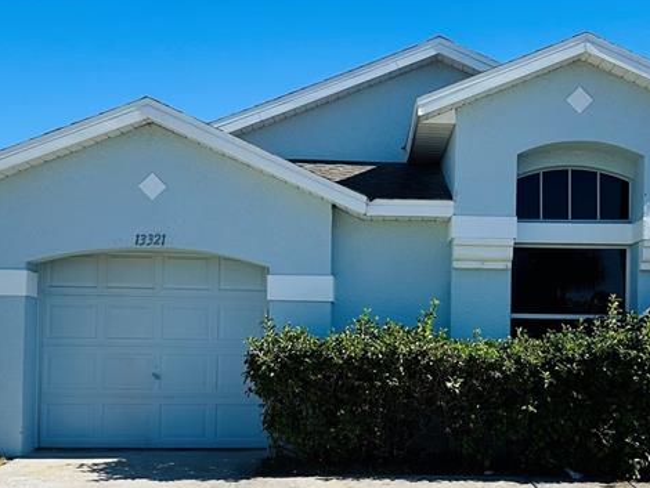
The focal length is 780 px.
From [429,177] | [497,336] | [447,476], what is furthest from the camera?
[429,177]

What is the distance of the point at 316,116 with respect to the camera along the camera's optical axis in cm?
1462

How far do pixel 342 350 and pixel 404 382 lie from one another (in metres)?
0.80

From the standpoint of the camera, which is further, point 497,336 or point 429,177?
point 429,177

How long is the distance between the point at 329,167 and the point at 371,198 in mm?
2318

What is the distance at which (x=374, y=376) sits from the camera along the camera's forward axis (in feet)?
28.7

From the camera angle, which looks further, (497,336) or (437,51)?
(437,51)

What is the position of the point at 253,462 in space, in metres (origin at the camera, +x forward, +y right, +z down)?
(9.54, -0.87, 2.71)

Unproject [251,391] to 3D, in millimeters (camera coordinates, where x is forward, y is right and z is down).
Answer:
(9198, -857, 1756)

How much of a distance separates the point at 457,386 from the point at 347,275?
2.79 metres

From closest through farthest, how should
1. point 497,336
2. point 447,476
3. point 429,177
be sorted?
point 447,476
point 497,336
point 429,177

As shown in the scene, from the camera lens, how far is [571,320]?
34.4 feet

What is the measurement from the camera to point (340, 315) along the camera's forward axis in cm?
1073

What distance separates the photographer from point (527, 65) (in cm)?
1048

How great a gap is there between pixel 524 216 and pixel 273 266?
3.59 metres

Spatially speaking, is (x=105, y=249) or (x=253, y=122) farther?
(x=253, y=122)

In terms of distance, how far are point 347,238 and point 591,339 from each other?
371cm

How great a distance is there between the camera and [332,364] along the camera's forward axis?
8818mm

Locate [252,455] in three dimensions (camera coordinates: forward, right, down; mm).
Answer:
(10114, -940, 2780)

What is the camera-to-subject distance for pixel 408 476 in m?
8.50

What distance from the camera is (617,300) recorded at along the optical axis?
1030 cm

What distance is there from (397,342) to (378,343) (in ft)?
0.74

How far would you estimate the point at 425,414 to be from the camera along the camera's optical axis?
29.0 ft
